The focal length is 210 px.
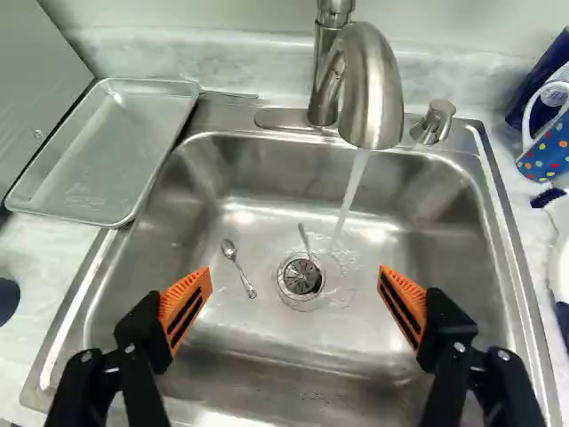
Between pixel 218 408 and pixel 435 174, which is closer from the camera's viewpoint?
pixel 218 408

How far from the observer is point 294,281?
487 mm

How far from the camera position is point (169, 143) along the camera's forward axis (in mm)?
360

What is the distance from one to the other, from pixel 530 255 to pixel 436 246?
0.128 meters

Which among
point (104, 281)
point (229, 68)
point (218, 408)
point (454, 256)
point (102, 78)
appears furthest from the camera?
point (102, 78)

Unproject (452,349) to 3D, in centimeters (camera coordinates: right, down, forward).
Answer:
(7.8, 6.2, 10.0)

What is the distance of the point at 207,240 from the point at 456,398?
0.495 metres

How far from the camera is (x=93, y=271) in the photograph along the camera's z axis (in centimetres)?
29.2

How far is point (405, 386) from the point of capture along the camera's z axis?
0.374 metres

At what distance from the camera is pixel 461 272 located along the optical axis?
1.069 ft

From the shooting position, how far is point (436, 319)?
0.364 ft

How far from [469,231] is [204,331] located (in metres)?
0.519

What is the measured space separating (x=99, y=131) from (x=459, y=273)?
0.694 metres

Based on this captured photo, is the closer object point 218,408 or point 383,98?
point 383,98

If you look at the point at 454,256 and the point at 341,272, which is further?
the point at 341,272

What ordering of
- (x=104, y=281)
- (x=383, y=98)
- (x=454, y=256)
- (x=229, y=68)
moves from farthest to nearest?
1. (x=229, y=68)
2. (x=454, y=256)
3. (x=104, y=281)
4. (x=383, y=98)

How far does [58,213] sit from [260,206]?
0.360 metres

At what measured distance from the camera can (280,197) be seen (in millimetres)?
516

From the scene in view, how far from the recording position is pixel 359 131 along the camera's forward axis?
6.27 inches

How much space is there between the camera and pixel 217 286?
0.482m

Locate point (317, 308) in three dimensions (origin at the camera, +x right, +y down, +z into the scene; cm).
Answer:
(5.7, 18.9, 46.0)

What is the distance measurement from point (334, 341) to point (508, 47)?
60.5 centimetres

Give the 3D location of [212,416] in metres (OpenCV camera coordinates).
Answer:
(-0.087, 0.216, 0.229)
